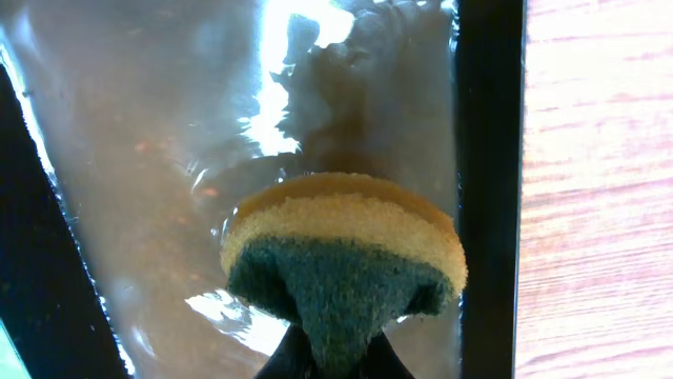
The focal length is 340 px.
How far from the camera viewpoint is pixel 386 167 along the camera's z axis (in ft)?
0.49

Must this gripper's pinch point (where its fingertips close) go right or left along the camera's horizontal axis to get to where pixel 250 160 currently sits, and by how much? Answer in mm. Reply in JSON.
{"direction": "left", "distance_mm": 35}

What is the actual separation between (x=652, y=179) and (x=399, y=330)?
138 millimetres

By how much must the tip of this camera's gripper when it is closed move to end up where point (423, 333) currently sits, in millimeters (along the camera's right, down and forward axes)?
(46, 39, 79)

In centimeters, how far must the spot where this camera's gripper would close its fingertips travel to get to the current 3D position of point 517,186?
7.5

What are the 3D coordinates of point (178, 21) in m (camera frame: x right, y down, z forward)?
(-0.059, -0.064, 0.130)

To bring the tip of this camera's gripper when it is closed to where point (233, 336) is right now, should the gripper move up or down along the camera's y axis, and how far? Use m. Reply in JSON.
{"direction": "down", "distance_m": 0.041}

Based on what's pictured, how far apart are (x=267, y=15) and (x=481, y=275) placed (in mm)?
138

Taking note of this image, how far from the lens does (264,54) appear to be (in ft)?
0.44

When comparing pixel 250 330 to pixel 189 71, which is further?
pixel 250 330

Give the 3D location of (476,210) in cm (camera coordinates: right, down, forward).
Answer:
(6.0, 0.9, 14.2)

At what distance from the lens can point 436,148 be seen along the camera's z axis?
0.477 ft

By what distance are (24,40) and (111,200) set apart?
6.8 cm

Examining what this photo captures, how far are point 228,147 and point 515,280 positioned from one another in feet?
0.41

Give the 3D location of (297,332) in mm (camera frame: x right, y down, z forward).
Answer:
(-8, 31, 72)

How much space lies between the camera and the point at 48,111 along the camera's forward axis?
136 millimetres

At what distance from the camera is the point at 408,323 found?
172 mm

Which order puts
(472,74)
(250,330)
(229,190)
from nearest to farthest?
1. (472,74)
2. (229,190)
3. (250,330)

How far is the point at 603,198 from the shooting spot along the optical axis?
0.518 feet

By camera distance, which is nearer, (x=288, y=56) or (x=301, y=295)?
(x=301, y=295)

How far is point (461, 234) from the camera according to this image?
0.15 meters

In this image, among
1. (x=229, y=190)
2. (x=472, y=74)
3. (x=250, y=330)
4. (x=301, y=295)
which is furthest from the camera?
(x=250, y=330)

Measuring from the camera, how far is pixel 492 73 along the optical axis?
4.60 inches

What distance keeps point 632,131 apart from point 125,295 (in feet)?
0.80

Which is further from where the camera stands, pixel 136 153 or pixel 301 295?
pixel 136 153

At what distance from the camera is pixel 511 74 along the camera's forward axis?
108 millimetres

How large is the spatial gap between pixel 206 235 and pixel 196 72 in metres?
0.07
